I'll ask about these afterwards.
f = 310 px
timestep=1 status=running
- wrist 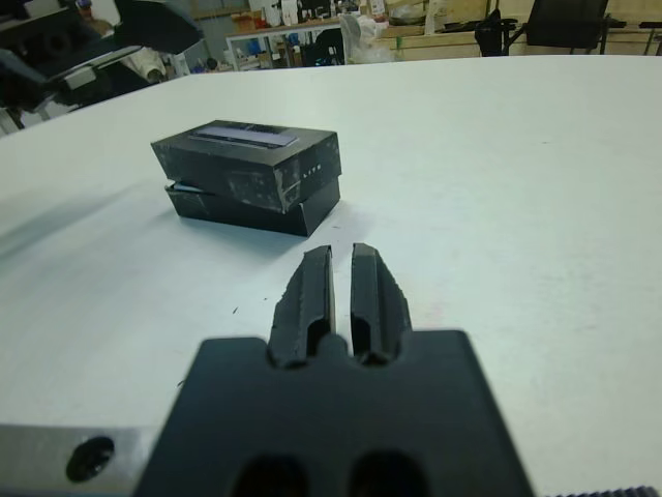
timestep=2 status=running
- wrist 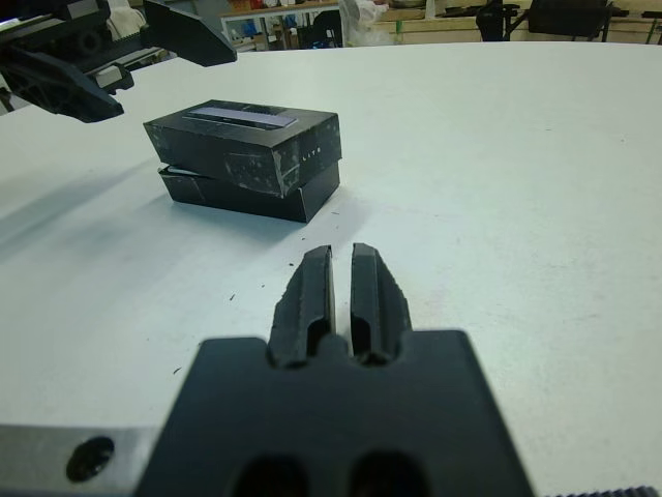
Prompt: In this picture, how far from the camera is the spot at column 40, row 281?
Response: approx. 16.3 centimetres

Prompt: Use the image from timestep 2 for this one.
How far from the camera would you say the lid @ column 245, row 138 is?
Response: approx. 15.7 centimetres

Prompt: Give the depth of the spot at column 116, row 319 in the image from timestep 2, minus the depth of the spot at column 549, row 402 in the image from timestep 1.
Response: 4.0 centimetres

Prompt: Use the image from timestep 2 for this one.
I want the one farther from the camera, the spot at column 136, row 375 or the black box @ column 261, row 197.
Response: the black box @ column 261, row 197

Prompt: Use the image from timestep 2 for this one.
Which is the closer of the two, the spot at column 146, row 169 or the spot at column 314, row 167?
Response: the spot at column 314, row 167

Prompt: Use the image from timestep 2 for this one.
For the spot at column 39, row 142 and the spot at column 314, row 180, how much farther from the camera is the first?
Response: approx. 19.2 centimetres

